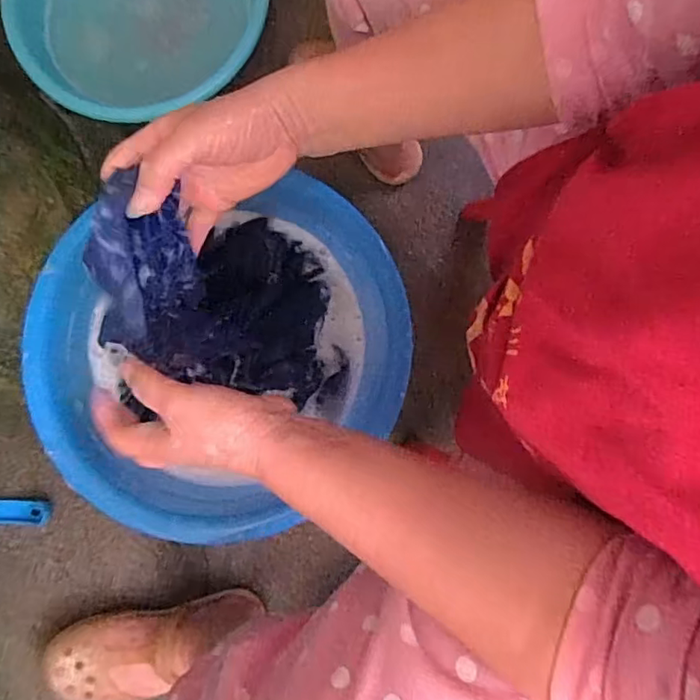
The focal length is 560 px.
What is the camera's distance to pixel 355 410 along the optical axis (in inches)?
25.57

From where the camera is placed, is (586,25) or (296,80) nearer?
(586,25)

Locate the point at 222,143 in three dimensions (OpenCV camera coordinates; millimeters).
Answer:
(-73, -118, 305)

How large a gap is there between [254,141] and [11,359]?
1.827 feet

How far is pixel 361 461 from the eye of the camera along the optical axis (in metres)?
0.321

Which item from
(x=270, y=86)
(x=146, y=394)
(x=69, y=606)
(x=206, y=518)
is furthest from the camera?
(x=69, y=606)

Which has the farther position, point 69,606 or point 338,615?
point 69,606

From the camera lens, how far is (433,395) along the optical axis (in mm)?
793

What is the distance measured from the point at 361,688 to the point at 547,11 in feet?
1.158

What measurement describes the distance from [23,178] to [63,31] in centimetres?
21.1

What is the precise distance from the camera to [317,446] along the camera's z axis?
32.5 cm

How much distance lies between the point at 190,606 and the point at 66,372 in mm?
312

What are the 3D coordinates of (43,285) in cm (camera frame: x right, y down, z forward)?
(-31.9, -6.8, 56.0)

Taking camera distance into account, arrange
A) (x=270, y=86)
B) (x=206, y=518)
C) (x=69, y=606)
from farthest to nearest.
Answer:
(x=69, y=606) > (x=206, y=518) > (x=270, y=86)

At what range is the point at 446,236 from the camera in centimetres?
79.0

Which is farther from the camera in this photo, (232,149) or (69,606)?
(69,606)

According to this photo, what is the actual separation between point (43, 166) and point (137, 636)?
596 mm

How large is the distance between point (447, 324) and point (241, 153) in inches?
21.06

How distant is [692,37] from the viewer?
236 millimetres

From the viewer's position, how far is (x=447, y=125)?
331 millimetres

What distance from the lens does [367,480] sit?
0.317 m

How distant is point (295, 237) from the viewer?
0.672m

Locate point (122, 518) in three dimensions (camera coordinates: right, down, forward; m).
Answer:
(-0.221, 0.160, 0.555)
